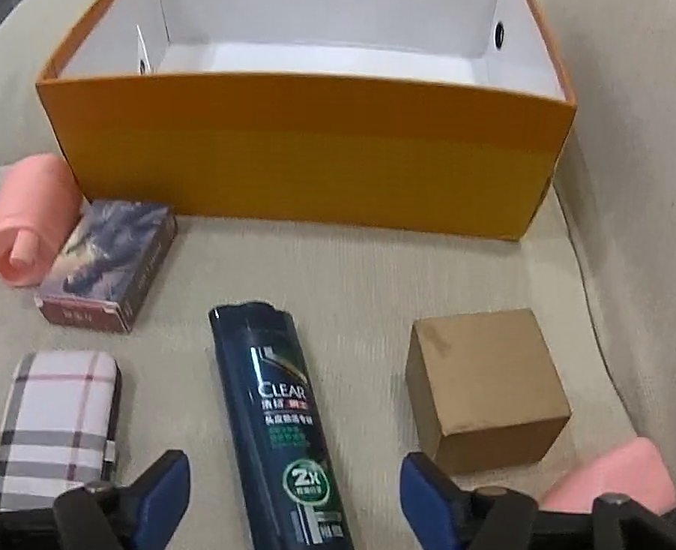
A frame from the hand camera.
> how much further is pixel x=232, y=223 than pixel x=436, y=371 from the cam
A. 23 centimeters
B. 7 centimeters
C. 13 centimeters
C. 13 centimeters
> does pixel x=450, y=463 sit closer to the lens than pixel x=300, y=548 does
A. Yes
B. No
B. No
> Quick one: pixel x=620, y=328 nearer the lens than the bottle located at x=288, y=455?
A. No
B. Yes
A. No
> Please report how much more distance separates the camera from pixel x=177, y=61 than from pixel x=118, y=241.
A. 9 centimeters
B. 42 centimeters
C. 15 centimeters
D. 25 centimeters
C. 15 centimeters
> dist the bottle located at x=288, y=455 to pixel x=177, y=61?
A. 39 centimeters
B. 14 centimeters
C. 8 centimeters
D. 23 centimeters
A. 39 centimeters
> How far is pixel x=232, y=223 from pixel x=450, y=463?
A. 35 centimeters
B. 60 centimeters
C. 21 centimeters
C. 21 centimeters
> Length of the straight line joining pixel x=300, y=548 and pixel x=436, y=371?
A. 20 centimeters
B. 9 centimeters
B. 9 centimeters
